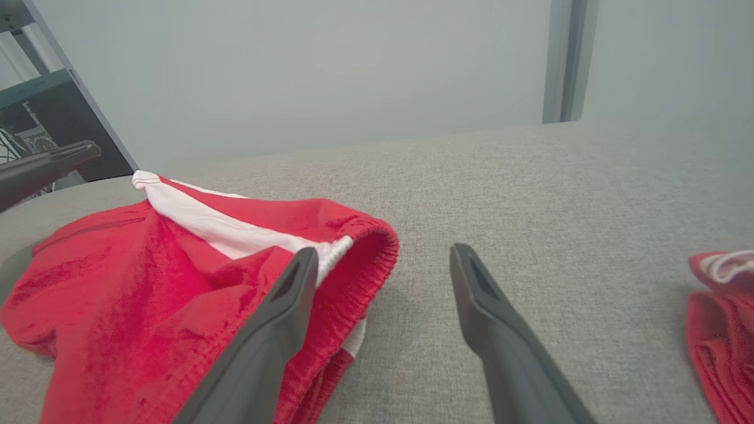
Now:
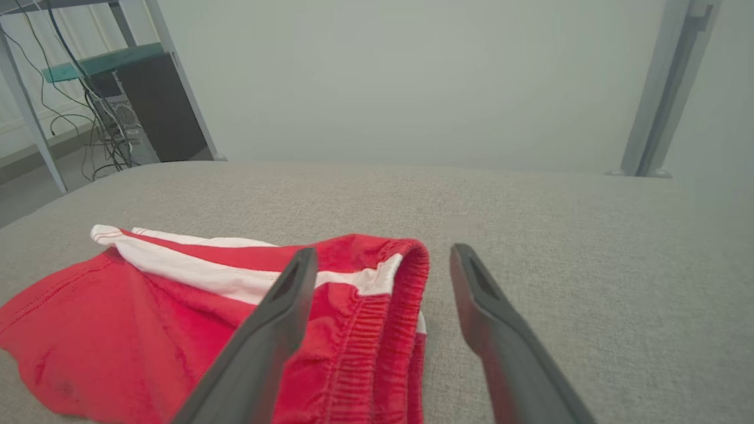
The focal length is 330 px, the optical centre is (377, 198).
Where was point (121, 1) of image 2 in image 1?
[24, 28]
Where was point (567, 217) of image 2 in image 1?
[459, 171]
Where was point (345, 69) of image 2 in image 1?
[254, 62]
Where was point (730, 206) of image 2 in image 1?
[623, 134]
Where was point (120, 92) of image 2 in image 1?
[35, 124]
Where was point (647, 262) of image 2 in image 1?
[530, 201]
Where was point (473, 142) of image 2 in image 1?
[398, 119]
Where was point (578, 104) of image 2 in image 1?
[490, 65]
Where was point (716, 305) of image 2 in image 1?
[596, 233]
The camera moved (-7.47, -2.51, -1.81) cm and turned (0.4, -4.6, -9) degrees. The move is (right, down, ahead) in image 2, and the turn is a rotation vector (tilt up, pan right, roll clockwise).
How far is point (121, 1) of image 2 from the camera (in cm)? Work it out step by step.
In image 1: (24, 28)
Lens distortion: too large to triangulate
Depth: about 117.2 cm
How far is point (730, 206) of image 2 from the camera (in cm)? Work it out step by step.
In image 1: (623, 134)
Lens distortion: too large to triangulate
Depth: about 27.9 cm
